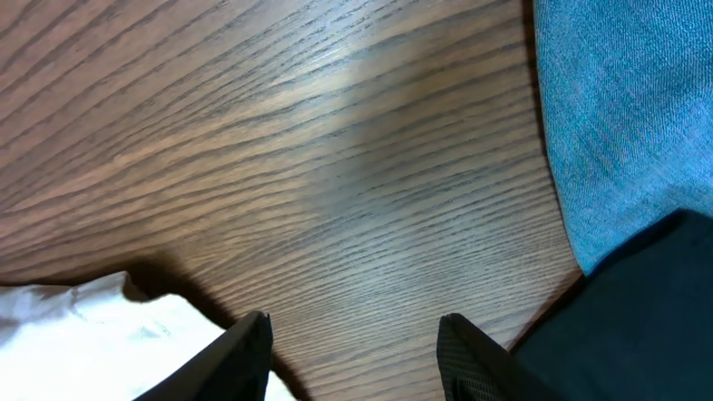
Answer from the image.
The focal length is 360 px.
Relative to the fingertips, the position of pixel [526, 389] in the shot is lower.
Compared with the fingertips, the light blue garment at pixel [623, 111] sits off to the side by 4.1 inches to the right.
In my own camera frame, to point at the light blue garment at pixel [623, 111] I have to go up.
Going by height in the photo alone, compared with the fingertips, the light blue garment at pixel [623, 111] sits higher.
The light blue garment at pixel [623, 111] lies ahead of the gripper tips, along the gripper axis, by 2.7 inches.
